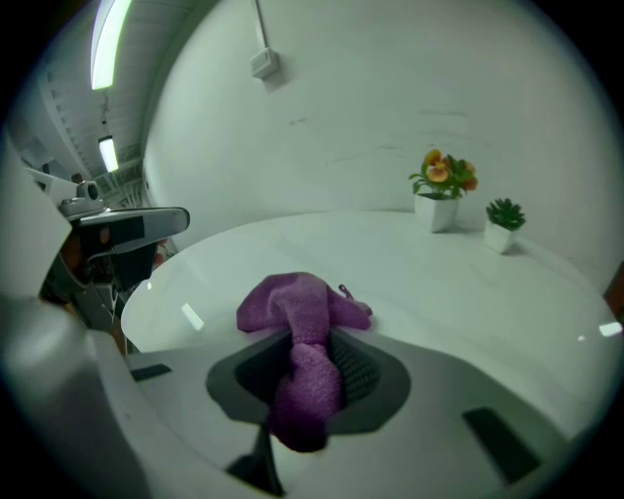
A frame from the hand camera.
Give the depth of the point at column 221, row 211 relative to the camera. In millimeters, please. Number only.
838
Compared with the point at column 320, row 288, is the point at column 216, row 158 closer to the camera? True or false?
False
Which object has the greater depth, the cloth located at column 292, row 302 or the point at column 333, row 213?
point at column 333, row 213
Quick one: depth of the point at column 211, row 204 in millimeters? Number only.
861
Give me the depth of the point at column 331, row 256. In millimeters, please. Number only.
254
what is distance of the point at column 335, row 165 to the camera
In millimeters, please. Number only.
407
